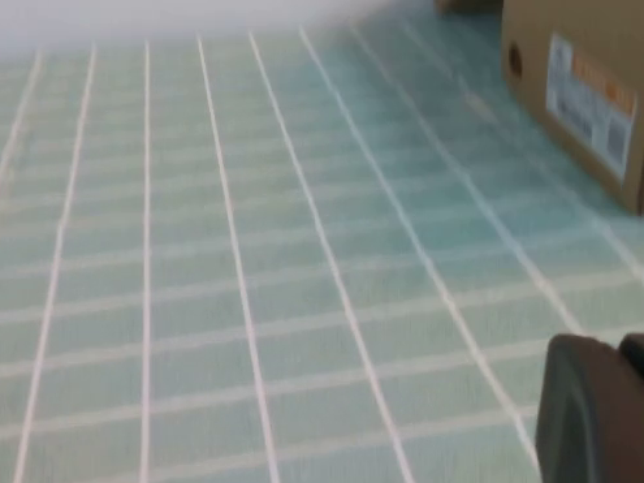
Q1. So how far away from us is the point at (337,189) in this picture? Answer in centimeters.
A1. 46.4 cm

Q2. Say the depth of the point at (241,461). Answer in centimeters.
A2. 29.8 cm

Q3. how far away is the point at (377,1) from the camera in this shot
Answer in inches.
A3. 27.9 in

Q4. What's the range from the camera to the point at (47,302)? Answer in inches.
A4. 15.2 in

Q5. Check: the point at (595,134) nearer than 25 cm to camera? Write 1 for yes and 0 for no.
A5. 0

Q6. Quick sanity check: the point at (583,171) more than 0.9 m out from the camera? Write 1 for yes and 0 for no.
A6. 0

